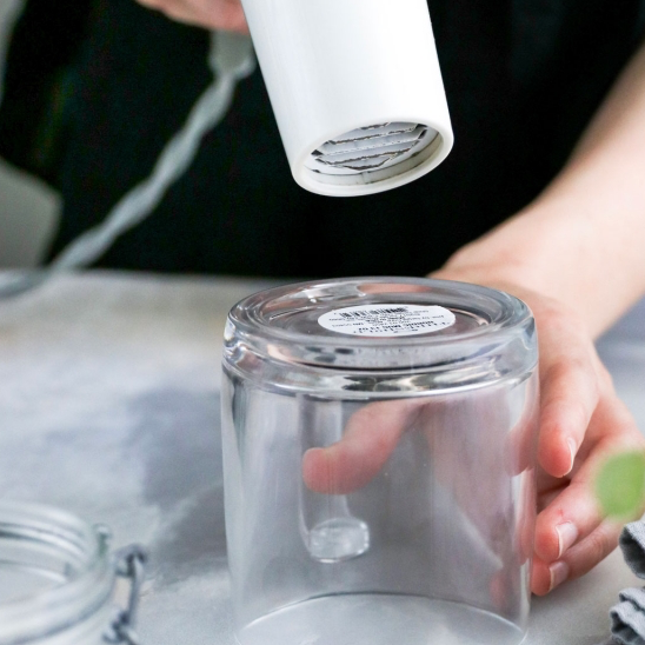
The longest measurement of the white label sticker on jar at (387,319) is around 3.8 centimetres.
Looking through the camera, the clear glass jar at (381,476) is about 55.6 centimetres away.
The distance from the camera to the white label sticker on jar at (387,319) is 56.3 centimetres.
